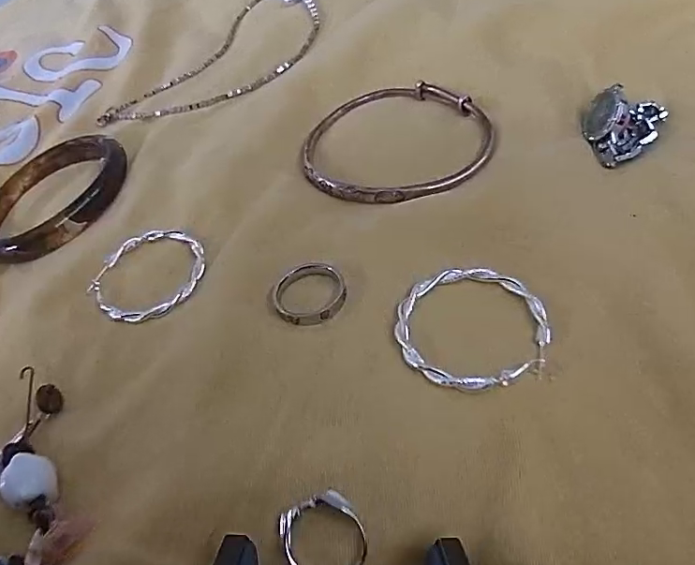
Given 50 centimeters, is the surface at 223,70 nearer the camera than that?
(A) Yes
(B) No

A

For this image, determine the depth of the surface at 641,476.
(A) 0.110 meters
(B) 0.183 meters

A

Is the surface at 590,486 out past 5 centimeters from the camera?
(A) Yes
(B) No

A

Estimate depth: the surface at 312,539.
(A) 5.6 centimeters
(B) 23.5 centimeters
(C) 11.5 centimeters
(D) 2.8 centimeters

C

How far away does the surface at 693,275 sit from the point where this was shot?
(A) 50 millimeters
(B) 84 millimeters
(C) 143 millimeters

C

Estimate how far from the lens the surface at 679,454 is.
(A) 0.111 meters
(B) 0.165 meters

A

